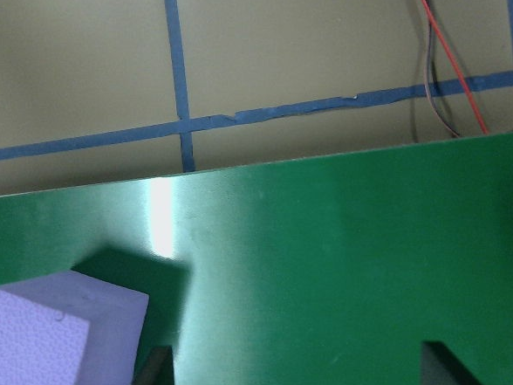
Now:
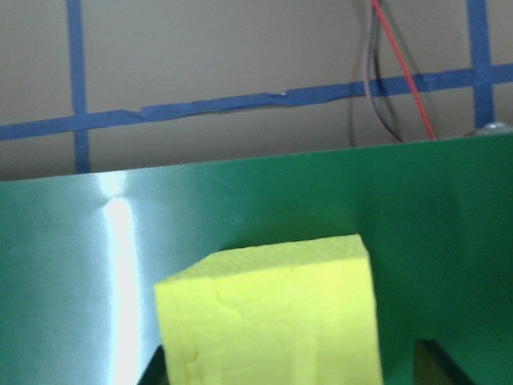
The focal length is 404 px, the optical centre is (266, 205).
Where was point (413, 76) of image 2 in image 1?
[465, 78]
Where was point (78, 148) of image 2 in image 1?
[183, 148]
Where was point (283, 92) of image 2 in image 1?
[355, 96]
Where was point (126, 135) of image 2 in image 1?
[223, 136]
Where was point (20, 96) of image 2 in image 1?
[134, 106]
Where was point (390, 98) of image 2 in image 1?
[446, 98]
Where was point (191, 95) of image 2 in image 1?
[277, 101]
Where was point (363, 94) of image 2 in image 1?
[423, 95]
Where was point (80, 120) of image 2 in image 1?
[184, 125]
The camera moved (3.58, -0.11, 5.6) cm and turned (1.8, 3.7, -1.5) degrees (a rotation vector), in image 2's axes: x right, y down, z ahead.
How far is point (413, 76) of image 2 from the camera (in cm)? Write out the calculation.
Same point in image 1: (465, 78)
Lens distortion: small
Without the rotation = (465, 78) rotated by (-1.8, -3.7, 1.5) degrees = (435, 100)
Shift in y = 100 - 76 = 24 px
Pixels from centre = 100 - 205 = -105 px
Depth = (focal length * move down - pixels from centre * move ahead) / shift = (404 * (-0.11) - (-105) * 5.6) / 24 = (-44.44 - (-588)) / 24 = 543.56 / 24 = 22.6 cm
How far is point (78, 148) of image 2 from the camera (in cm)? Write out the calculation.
Same point in image 1: (183, 148)
Lens distortion: small
Without the rotation = (183, 148) rotated by (-1.8, -3.7, 1.5) degrees = (157, 158)
Shift in x = 157 - 78 = 79 px
Pixels from centre = 157 - 266 = -109 px
Depth = (focal length * move right - pixels from centre * move ahead) / shift = (404 * 3.58 - (-109) * 5.6) / 79 = (1446.32 - (-610.4)) / 79 = 2056.72 / 79 = 26.0 cm
